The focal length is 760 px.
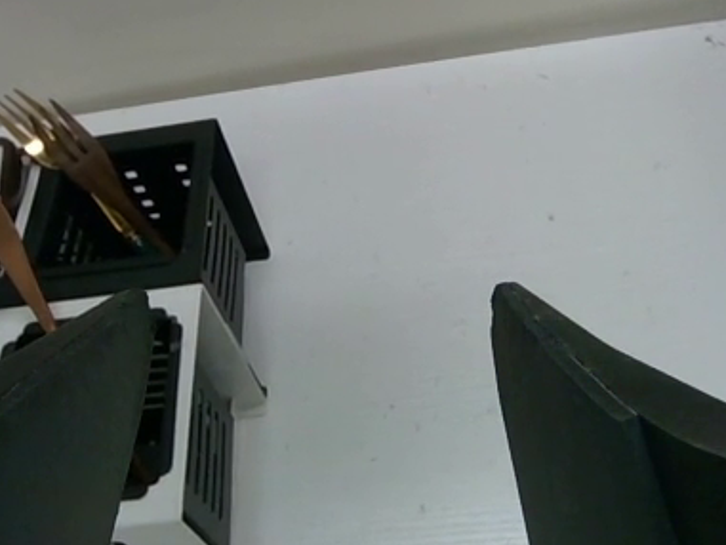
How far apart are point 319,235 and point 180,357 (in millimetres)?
206

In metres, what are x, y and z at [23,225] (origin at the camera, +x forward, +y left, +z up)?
(0.378, 0.173, 0.024)

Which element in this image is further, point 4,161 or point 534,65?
point 534,65

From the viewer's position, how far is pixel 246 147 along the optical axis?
573 mm

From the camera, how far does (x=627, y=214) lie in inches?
19.24

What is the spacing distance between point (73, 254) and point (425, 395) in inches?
8.32

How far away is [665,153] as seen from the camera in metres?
0.512

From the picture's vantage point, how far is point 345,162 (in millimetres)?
549

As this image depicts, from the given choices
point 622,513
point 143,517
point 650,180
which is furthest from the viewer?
point 650,180

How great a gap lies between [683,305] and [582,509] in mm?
388

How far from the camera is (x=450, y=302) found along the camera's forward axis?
47.2cm

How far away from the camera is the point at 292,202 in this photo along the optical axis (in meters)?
0.535

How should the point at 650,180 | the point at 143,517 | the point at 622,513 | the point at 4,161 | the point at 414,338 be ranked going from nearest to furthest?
the point at 622,513 < the point at 143,517 < the point at 4,161 < the point at 414,338 < the point at 650,180

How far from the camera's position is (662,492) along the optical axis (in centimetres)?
7.1

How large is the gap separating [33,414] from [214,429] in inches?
11.83

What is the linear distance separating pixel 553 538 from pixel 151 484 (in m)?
0.225

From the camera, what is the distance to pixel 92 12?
546 mm

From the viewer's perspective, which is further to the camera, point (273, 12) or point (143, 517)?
point (273, 12)

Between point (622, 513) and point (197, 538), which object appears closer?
point (622, 513)

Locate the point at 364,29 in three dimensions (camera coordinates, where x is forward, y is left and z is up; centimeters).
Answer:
(58.1, -0.2, 19.2)

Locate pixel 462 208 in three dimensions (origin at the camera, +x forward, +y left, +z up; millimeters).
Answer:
(511, -67, 44)

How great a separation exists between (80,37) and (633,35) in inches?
16.99

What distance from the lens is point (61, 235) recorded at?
0.392 meters
